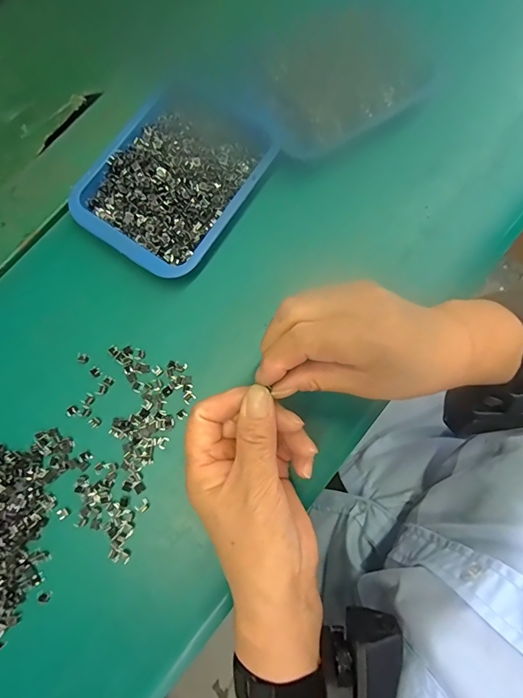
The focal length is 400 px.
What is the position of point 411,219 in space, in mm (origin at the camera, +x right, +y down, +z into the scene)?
(126, -109, 338)

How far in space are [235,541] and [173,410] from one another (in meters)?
0.12

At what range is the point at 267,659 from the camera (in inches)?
8.33

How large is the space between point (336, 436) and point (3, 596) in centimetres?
25.8

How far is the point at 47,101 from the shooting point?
364 millimetres

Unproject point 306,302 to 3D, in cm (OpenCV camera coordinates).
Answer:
(2.3, -2.4, 20.9)

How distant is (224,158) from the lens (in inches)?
12.85

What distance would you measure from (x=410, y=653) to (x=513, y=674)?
0.07 m

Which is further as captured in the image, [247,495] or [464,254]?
[464,254]

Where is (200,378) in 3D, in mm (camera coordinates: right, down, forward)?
(-47, 23, 312)

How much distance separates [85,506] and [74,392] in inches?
3.28

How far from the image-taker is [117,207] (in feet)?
1.04

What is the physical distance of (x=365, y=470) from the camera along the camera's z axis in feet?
1.36

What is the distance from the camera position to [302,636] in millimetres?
221

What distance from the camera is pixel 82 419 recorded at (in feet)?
1.00

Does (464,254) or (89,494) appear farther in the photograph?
(464,254)

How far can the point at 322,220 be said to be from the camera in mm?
339

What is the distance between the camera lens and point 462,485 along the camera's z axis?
28.8 centimetres

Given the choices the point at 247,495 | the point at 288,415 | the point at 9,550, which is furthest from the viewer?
the point at 9,550

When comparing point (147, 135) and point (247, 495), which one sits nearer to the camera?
point (247, 495)

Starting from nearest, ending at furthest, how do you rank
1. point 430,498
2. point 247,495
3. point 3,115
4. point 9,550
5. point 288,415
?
point 247,495 → point 288,415 → point 9,550 → point 430,498 → point 3,115

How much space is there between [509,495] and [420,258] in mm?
184

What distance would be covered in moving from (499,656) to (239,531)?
0.416 feet
